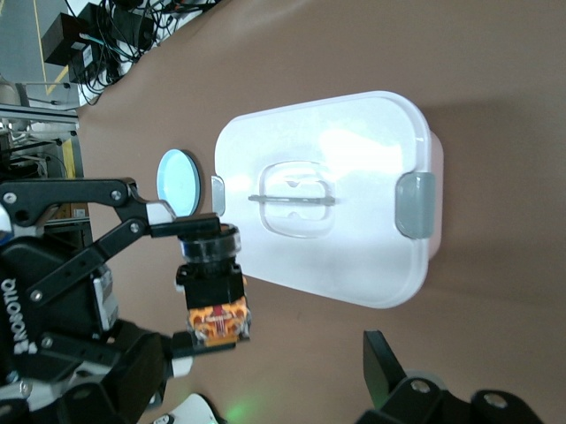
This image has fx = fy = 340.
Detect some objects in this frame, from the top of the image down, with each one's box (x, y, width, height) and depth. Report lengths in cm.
- white plastic storage box: [212, 91, 231, 217], 38.7 cm
- light blue round lid: [157, 149, 44, 67], 84.3 cm

